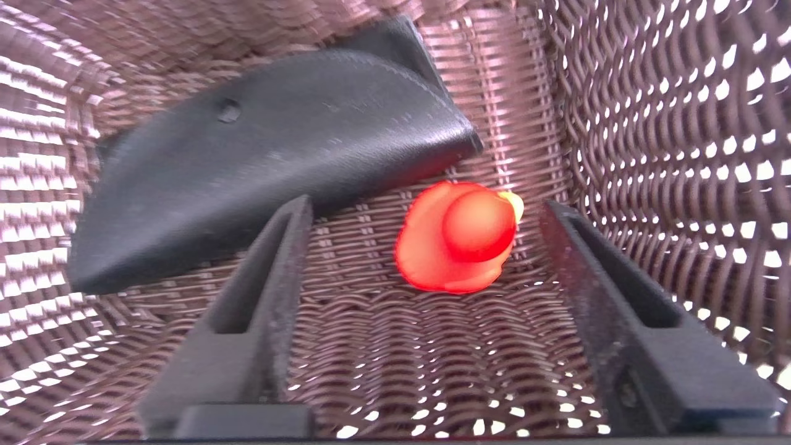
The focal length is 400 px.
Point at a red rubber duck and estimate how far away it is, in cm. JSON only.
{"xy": [457, 233], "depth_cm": 14.6}
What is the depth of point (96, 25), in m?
0.17
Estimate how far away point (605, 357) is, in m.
0.09
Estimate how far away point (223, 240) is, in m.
0.17
